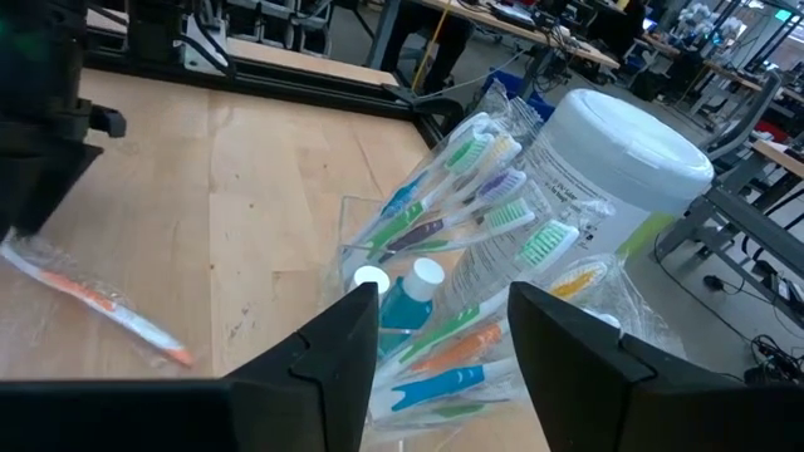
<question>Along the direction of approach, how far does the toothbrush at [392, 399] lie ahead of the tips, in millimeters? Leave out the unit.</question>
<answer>65</answer>
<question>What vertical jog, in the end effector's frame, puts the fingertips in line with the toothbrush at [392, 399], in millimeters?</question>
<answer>down 97</answer>
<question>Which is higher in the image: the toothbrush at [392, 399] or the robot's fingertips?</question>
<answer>the robot's fingertips</answer>
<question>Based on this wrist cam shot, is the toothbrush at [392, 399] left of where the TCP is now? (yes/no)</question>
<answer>yes</answer>
